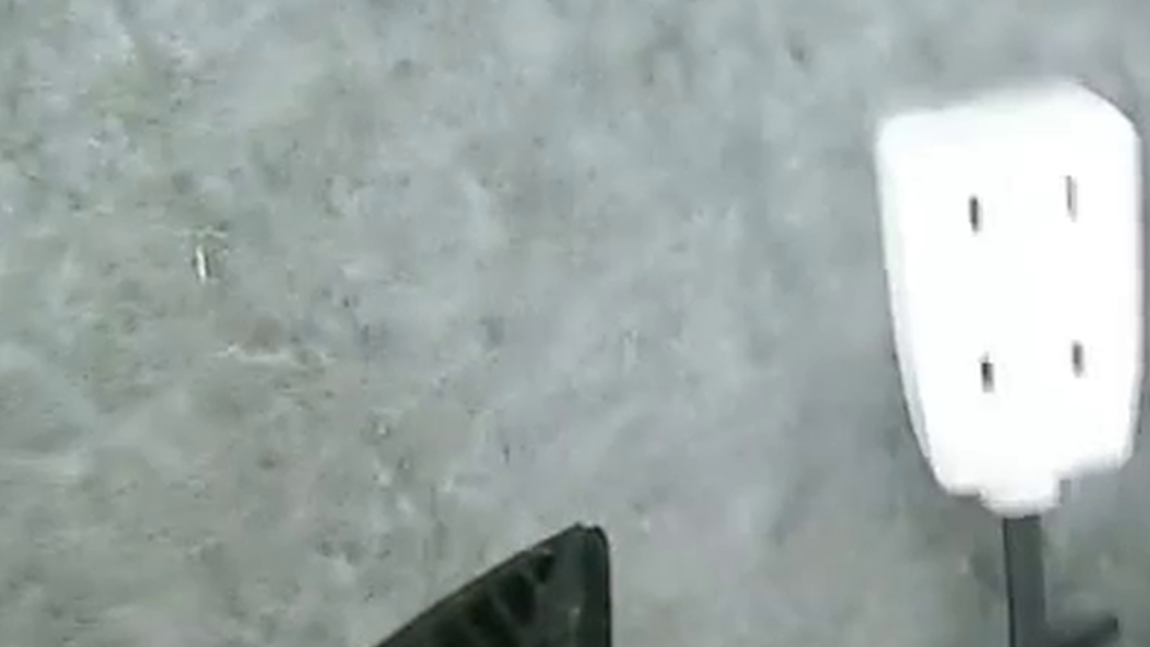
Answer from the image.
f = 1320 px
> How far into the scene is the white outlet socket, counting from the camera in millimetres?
Roughly 189 millimeters
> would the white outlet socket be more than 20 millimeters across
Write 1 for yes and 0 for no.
1
